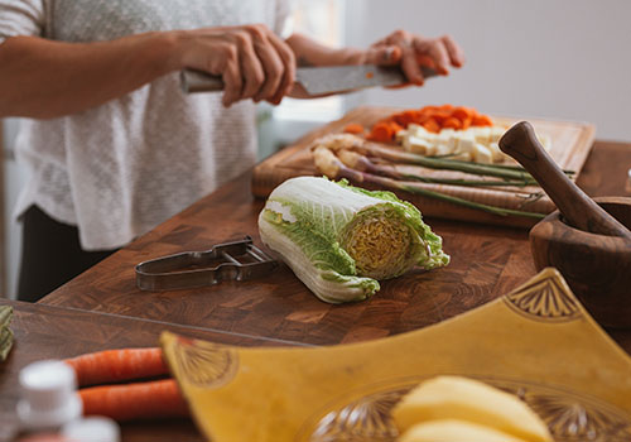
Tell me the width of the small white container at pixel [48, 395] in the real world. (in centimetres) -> Close to 4.4 cm.
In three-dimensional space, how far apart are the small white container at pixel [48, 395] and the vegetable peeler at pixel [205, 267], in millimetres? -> roughly 352 mm
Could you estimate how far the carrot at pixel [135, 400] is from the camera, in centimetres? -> Depth: 76.9 cm.
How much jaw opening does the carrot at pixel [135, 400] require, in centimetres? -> Looks like 2.4 cm.
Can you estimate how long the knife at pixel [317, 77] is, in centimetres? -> Maybe 31.6 cm.
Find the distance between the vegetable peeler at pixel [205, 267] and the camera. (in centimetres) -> Close to 100.7 cm.
